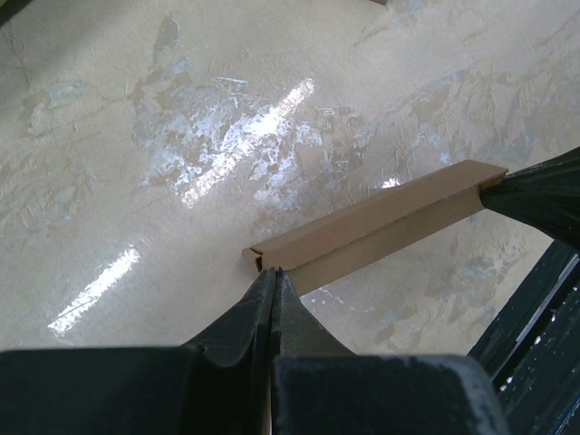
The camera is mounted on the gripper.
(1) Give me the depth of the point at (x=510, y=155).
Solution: From the lens, the point at (x=510, y=155) is about 296 millimetres away.
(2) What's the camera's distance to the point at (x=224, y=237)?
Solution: In this image, the depth of the point at (x=224, y=237) is roughly 244 millimetres.
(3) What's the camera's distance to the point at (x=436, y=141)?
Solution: The depth of the point at (x=436, y=141) is 281 millimetres.
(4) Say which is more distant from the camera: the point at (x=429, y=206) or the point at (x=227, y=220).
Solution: Out of the point at (x=429, y=206) and the point at (x=227, y=220), the one further from the camera is the point at (x=227, y=220).
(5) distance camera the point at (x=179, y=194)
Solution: The camera sees the point at (x=179, y=194) at a depth of 239 millimetres.
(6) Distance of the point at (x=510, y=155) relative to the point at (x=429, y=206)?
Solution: Going straight from the point at (x=429, y=206) to the point at (x=510, y=155) covers 170 millimetres.
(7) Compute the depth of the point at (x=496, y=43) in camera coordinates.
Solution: The z-distance from the camera to the point at (x=496, y=43) is 295 millimetres.
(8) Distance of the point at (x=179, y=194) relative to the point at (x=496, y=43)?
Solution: The segment joining the point at (x=496, y=43) and the point at (x=179, y=194) has a length of 287 millimetres.
